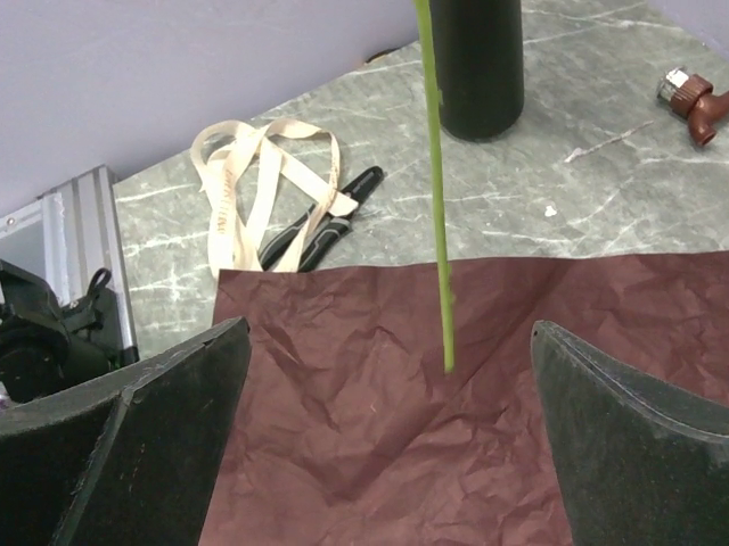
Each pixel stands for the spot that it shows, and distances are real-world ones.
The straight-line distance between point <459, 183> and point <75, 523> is 0.48 m.
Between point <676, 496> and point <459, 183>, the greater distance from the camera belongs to point <459, 183>.
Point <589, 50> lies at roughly 0.57 m from the camera.
